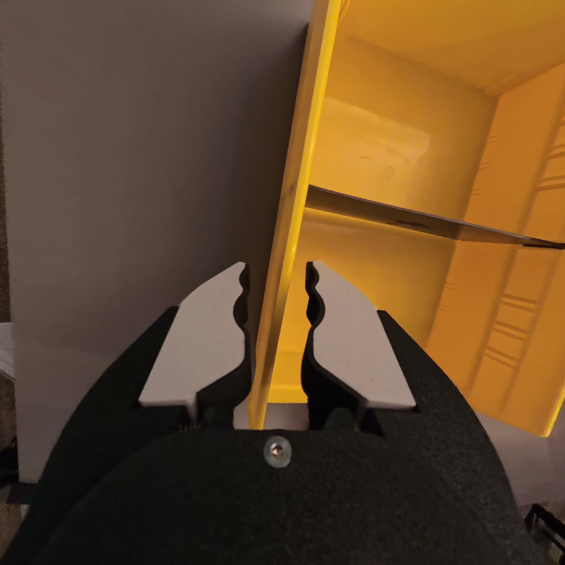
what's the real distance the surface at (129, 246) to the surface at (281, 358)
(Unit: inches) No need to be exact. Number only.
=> 6
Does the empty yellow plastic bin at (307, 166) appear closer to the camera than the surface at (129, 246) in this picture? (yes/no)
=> Yes.
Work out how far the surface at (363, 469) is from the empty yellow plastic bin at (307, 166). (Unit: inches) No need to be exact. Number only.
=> 4
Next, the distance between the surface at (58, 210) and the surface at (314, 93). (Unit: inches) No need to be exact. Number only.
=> 7
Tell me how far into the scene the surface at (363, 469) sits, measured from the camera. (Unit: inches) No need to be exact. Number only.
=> 2
